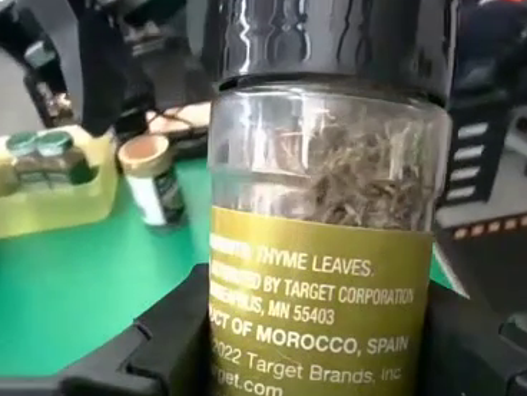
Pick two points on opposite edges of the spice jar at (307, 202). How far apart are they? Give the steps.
True size ≈ 3.8 cm
Edges: (213, 199), (433, 208)
Size in the image = √((433 − 213)² + (208 − 199)²) = 220 px
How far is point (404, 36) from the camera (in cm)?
7.3
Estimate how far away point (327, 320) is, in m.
0.07
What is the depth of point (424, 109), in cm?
7.6
